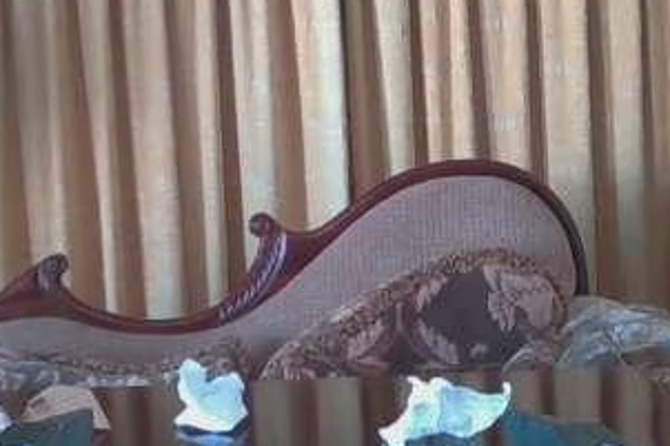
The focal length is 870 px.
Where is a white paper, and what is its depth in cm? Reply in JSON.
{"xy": [453, 409], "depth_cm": 79.4}
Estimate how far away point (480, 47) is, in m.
2.78
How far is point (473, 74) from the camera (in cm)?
278.0
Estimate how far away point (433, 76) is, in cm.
278.9
